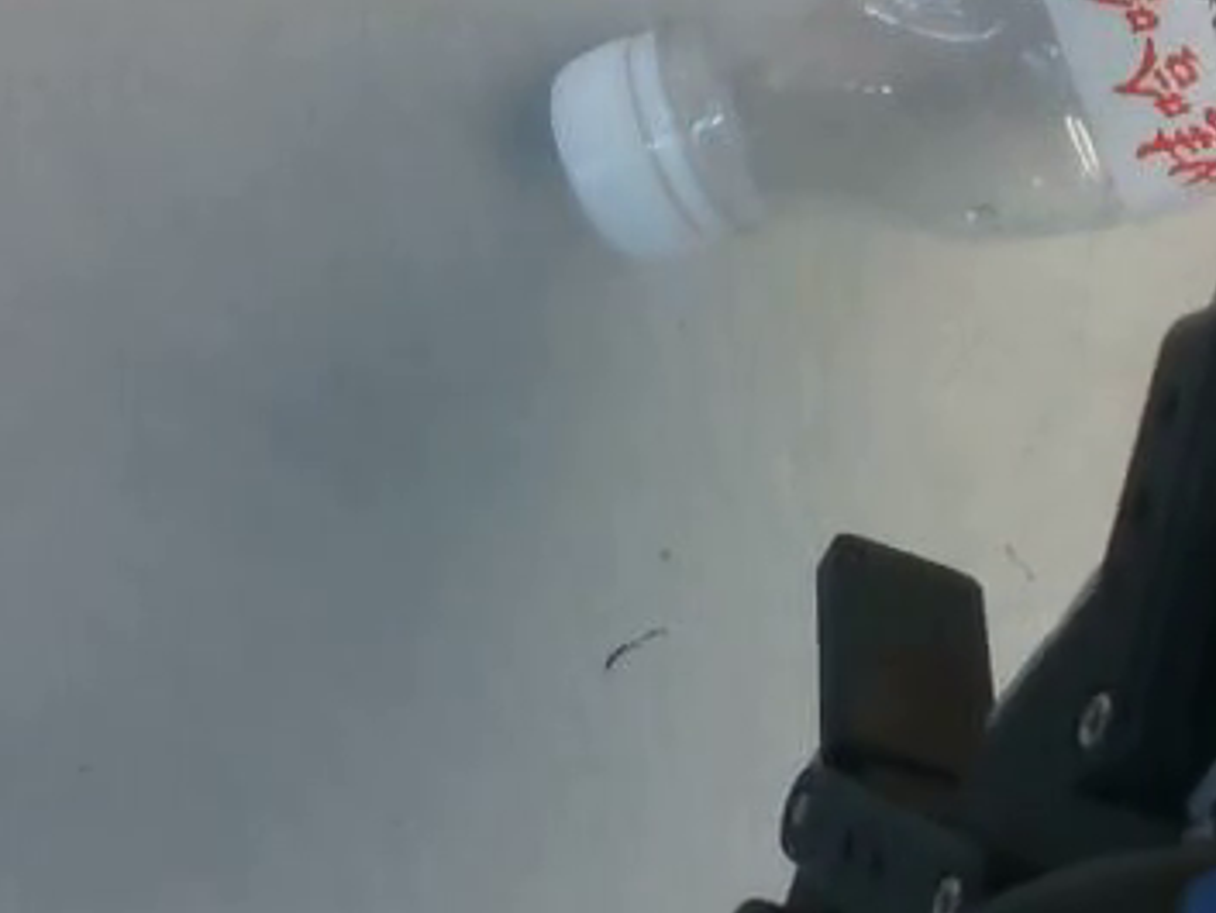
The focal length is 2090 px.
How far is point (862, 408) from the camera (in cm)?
37.4
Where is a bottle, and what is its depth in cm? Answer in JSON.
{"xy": [973, 43], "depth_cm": 27.0}
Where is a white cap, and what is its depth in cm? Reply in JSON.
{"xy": [621, 139], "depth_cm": 29.2}
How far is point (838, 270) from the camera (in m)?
0.355
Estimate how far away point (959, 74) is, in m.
0.273
